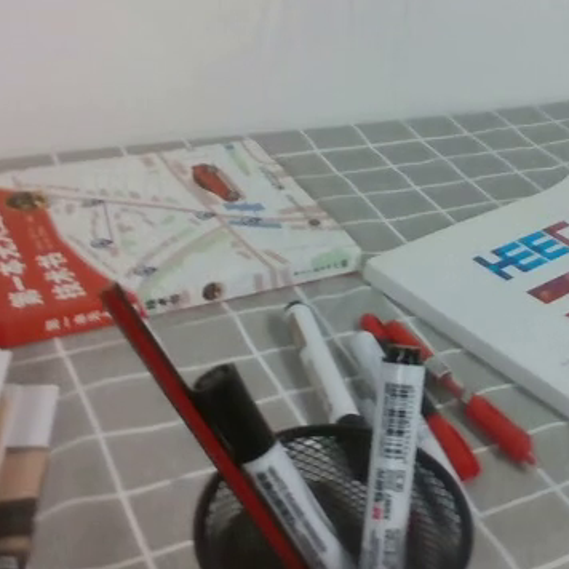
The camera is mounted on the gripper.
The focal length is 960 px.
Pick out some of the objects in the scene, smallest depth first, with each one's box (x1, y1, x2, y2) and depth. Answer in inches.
- red marker: [360, 313, 481, 481]; 19.1 in
- red marker: [384, 321, 535, 464]; 19.5 in
- white marker: [284, 302, 360, 424]; 20.8 in

